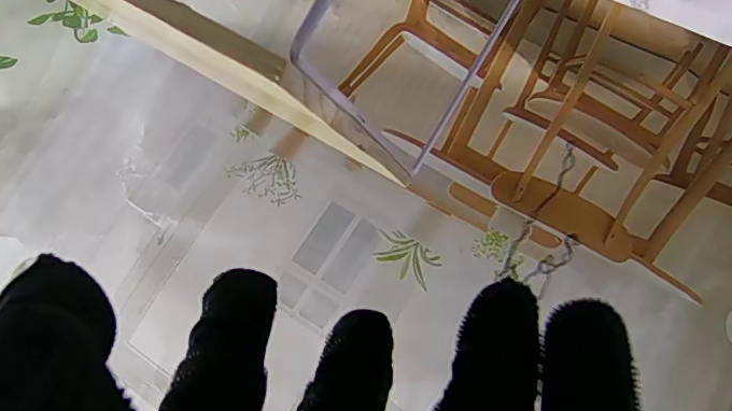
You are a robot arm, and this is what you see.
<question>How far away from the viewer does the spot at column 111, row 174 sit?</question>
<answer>I'd say 30.2in.</answer>
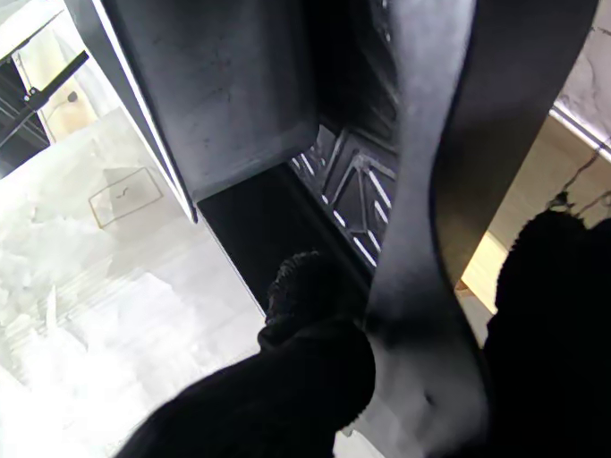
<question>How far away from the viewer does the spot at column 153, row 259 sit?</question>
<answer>I'd say 33.9in.</answer>
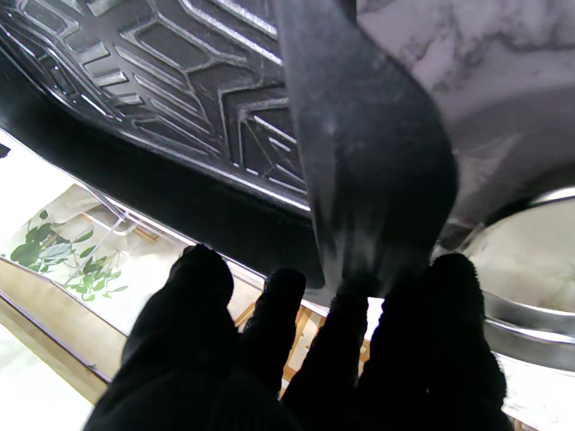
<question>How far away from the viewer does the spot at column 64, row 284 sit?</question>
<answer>I'd say 35.3in.</answer>
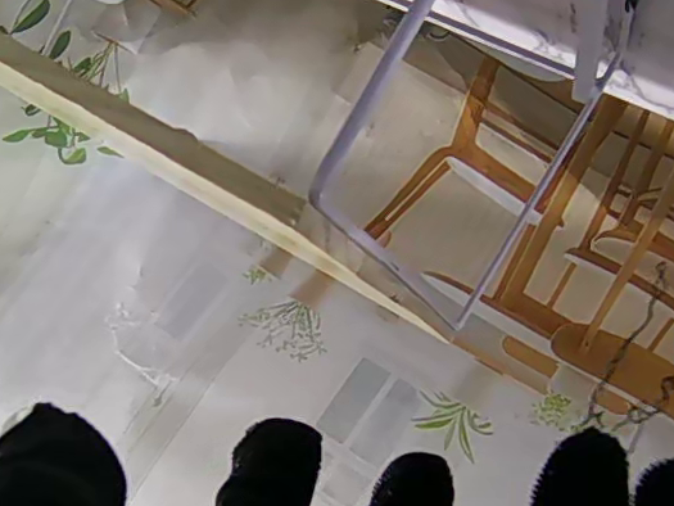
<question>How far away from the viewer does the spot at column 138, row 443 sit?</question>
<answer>I'd say 28.5in.</answer>
